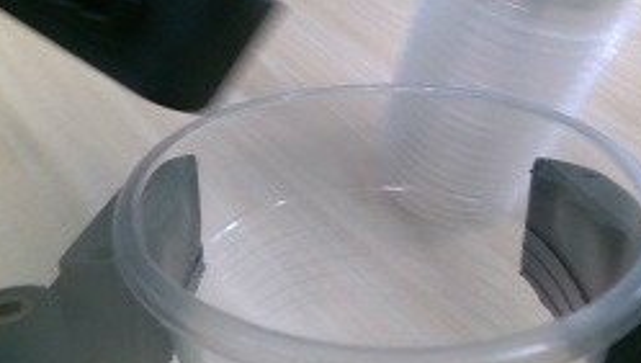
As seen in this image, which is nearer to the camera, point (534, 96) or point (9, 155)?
point (534, 96)

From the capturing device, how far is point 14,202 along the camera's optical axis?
0.676 feet

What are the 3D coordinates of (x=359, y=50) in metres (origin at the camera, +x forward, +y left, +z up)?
(0.312, -0.022, 0.074)

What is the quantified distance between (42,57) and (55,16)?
8.34 inches

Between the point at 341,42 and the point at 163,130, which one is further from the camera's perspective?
the point at 341,42

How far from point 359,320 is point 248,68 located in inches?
6.12

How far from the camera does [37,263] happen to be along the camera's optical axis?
0.19 m

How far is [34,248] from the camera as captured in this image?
7.63 inches

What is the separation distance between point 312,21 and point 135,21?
0.26m

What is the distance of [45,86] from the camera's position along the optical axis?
9.94 inches

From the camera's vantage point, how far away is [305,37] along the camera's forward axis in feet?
1.03

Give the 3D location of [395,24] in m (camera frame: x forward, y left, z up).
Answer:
(0.338, -0.045, 0.096)

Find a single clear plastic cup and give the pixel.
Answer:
(390, 279)

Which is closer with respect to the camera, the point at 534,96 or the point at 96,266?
the point at 96,266

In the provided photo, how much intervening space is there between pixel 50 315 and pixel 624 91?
1.114 feet

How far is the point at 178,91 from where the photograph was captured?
0.284 ft

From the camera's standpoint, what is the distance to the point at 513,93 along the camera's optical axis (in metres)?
0.18

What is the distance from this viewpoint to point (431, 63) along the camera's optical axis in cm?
19.7
